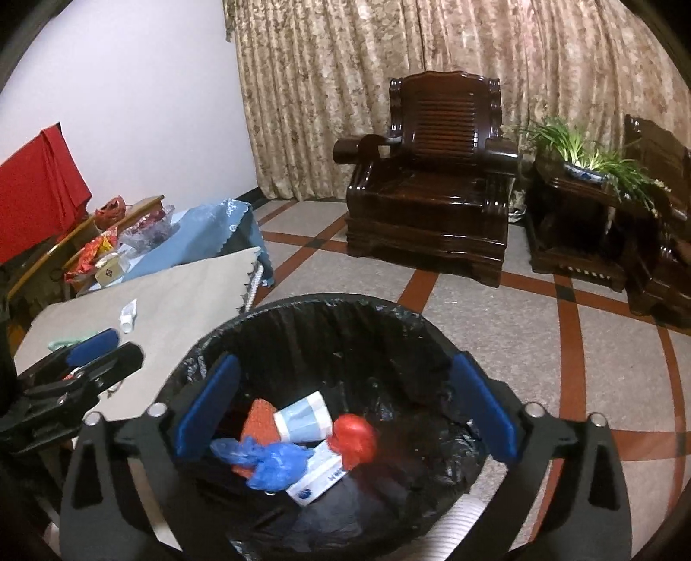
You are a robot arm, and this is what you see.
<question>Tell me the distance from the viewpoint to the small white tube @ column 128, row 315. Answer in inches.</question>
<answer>16.1 in</answer>
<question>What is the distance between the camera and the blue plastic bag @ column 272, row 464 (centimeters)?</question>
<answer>25.6 cm</answer>
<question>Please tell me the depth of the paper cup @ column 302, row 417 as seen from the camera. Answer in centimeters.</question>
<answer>32.5 cm</answer>
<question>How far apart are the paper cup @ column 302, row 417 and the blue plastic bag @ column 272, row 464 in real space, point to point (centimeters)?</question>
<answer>8.4 cm</answer>
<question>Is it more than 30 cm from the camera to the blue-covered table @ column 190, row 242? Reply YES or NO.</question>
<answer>YES</answer>
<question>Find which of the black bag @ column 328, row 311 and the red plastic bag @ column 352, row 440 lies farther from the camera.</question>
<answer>the black bag</answer>
